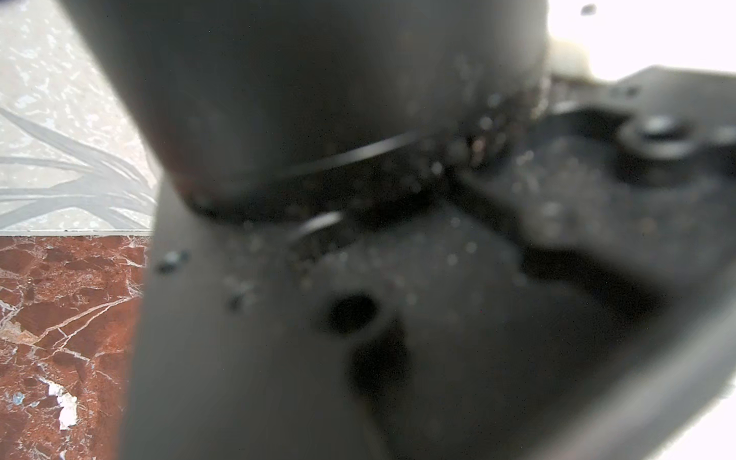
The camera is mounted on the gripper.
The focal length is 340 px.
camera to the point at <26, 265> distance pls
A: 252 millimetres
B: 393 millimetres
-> B
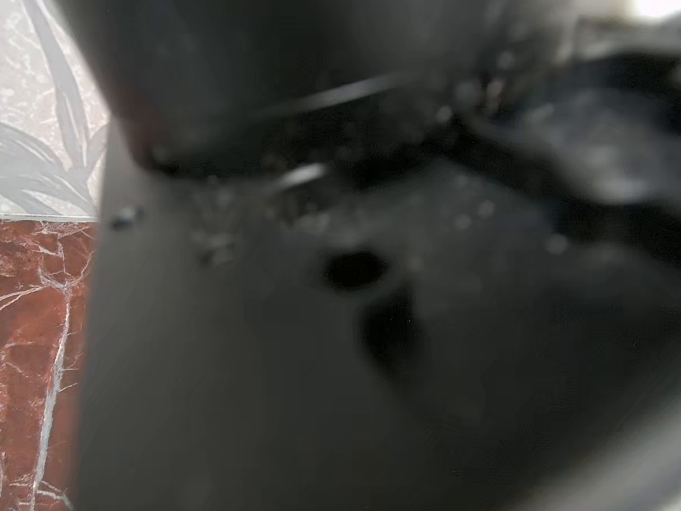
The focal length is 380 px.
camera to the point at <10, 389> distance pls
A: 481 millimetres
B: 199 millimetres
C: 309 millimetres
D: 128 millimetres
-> C
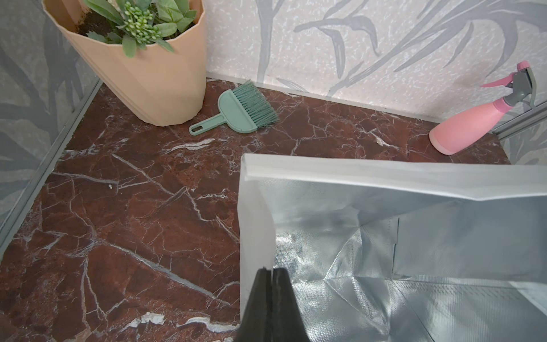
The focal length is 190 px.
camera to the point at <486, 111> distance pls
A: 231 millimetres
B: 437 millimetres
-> B
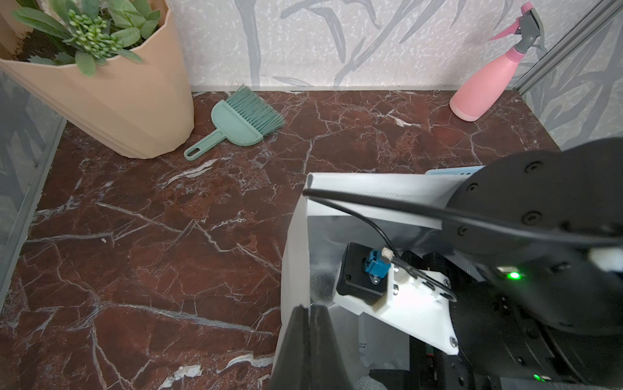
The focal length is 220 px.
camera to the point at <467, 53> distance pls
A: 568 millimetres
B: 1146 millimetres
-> A
